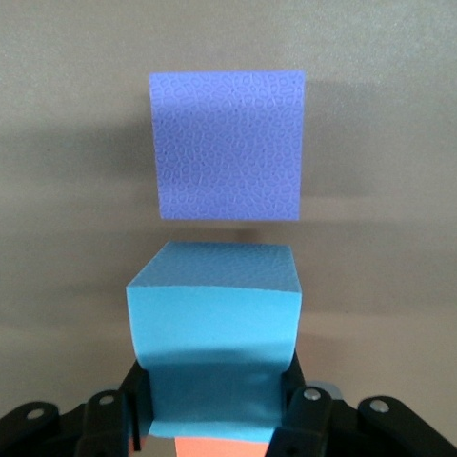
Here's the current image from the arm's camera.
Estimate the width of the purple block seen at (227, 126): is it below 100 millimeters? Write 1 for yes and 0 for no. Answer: 1
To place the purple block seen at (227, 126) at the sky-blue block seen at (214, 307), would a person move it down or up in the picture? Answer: down
